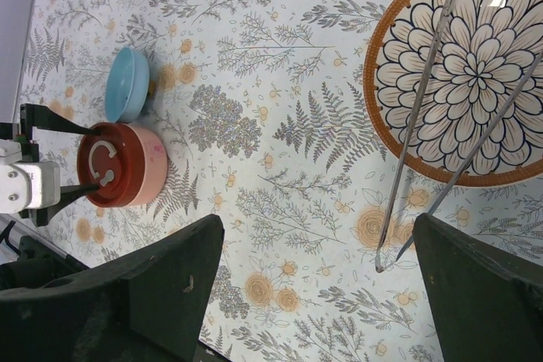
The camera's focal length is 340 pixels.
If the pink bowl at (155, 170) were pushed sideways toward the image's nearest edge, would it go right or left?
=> left
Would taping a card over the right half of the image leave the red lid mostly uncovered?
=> yes
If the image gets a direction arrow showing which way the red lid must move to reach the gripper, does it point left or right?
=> right
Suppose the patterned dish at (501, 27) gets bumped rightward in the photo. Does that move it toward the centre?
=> no
